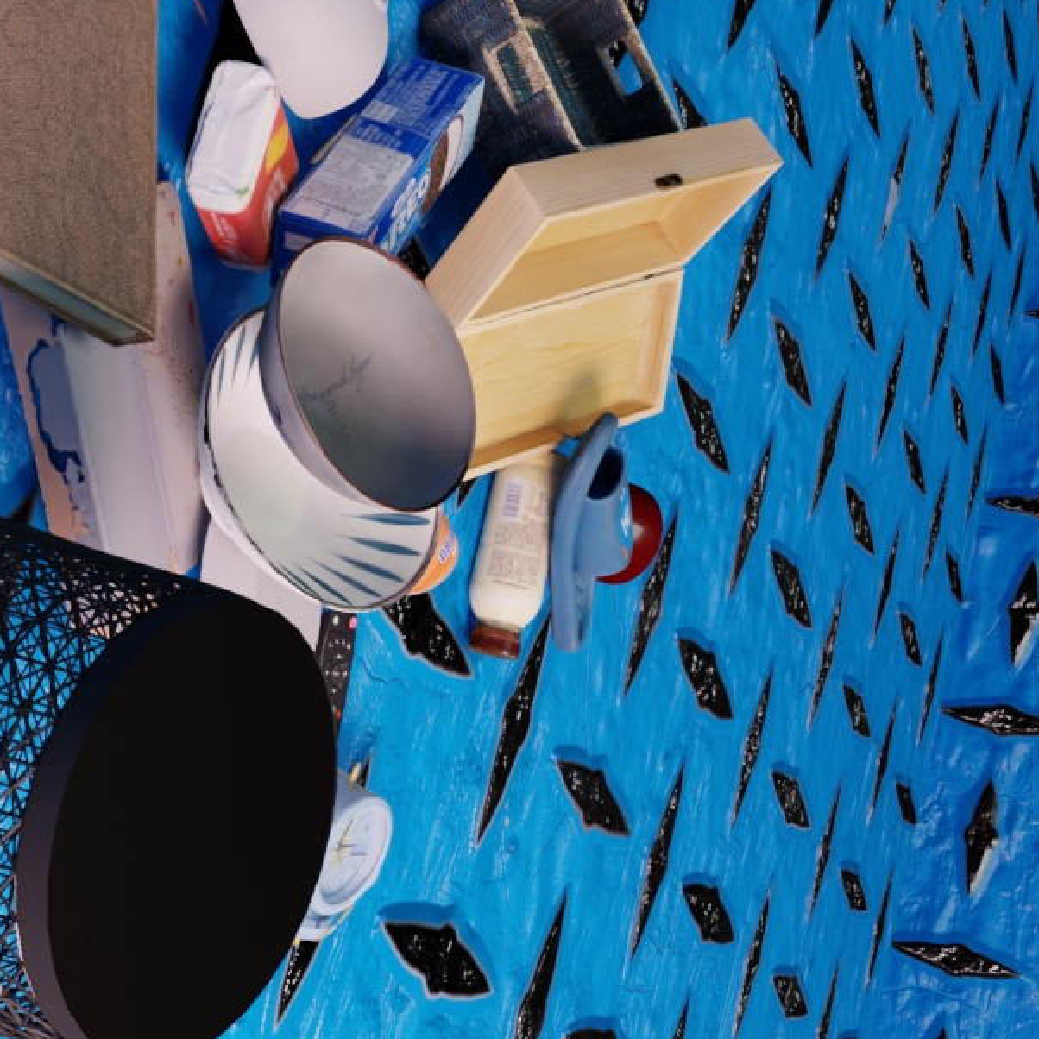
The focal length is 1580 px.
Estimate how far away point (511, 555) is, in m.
1.18
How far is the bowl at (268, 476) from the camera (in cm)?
88.0
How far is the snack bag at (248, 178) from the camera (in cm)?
86.9
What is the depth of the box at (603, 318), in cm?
113.0
